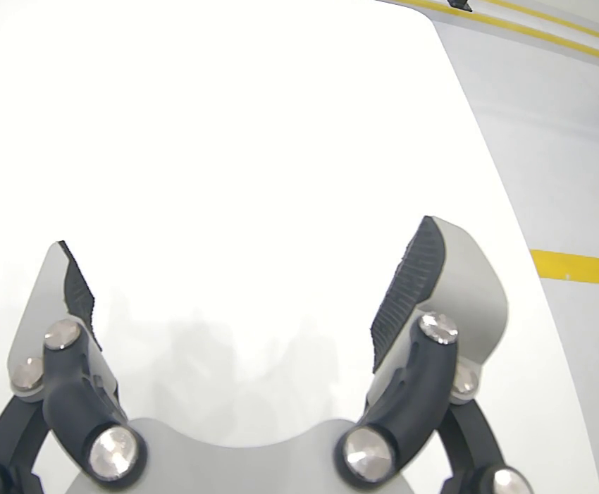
real distance the spot at x=357, y=285 to the spot at x=225, y=71 - 22.6 cm.
camera depth of the spot at x=225, y=71 - 29.9 cm.
distance camera to the spot at x=255, y=48 - 32.4 cm.
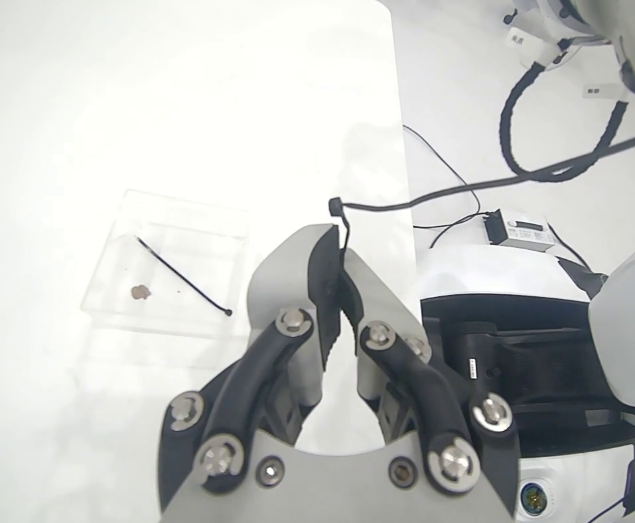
real distance the spot at x=203, y=55 to the spot at x=487, y=302 - 67.0 cm.
camera depth of the spot at x=56, y=427 - 20.6 cm.
distance camera to the spot at x=487, y=302 - 66.0 cm.
